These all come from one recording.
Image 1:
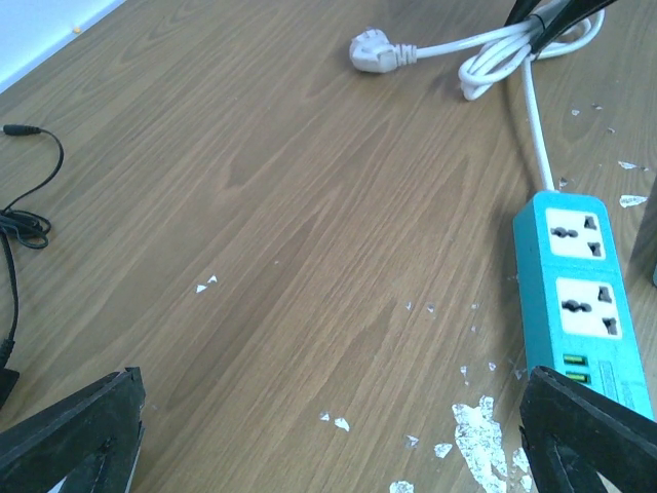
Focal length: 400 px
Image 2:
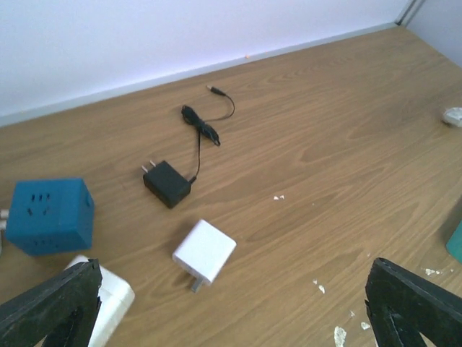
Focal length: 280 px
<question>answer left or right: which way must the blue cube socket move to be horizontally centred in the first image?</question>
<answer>left</answer>
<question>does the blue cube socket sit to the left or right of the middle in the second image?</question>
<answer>left</answer>
